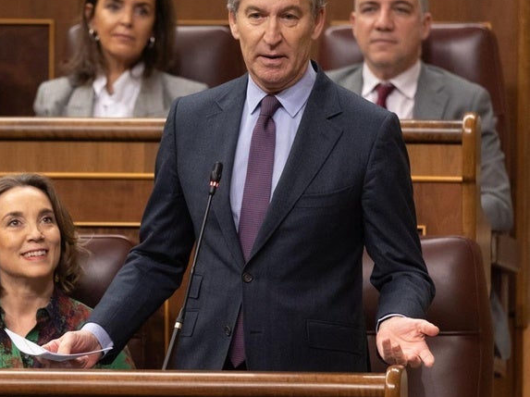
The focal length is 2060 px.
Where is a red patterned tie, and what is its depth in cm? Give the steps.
Location: (254, 198)
Edge pixels: (234, 365), (269, 94)
Apparent size = sqrt((269 - 234)**2 + (365 - 94)**2) = 273 px
True size ~ 47.7 cm
Depth = focal length * true size / apparent size = 2060 * 47.7 / 273 = 359.9 cm
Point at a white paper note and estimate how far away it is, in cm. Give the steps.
Location: (42, 351)
Edge pixels: (6, 333), (110, 349)
Apparent size = sqrt((110 - 6)**2 + (349 - 333)**2) = 105 px
True size ~ 17.6 cm
Depth = focal length * true size / apparent size = 2060 * 17.6 / 105 = 345.3 cm
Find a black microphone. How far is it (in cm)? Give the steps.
Location: (179, 316)
Edge pixels: (165, 369), (220, 162)
Apparent size = sqrt((220 - 165)**2 + (369 - 162)**2) = 214 px
True size ~ 37.1 cm
Depth = focal length * true size / apparent size = 2060 * 37.1 / 214 = 357.1 cm
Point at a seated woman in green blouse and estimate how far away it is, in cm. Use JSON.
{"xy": [10, 278], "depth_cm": 418.6}
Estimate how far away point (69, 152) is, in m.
4.524
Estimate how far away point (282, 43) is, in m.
3.580
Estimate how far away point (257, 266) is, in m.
3.548
